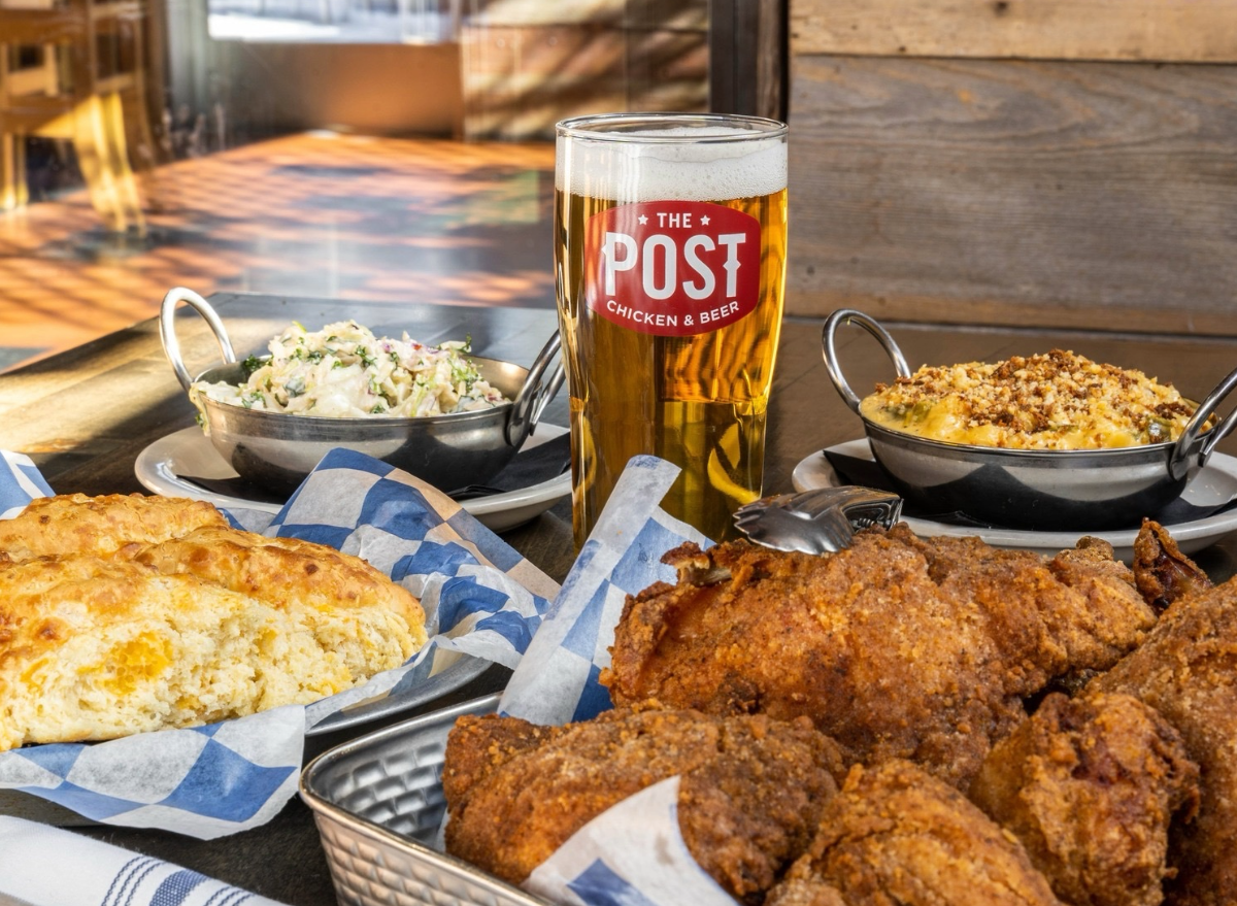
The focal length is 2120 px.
- farther from camera: the white plate seen at 211,464 or the metal serving tongs?
- The white plate is more distant.
- Could you estimate how far the surface at 647,609 is from the camera?
- The depth is 61.5cm.
- Of the two, the glass of beer seen at 669,303 and the fried chicken piece seen at 877,638, which is closest to the camera?
- The fried chicken piece is closest.
- Which sits in front relative to the camera, the blue checkered paper liner seen at 598,599 or the metal bowl with handles seen at 371,436?
- The blue checkered paper liner is nearer.
- Looking at this photo, what's the depth of the surface at 249,574?
- The surface at 249,574 sits about 69.4cm away.
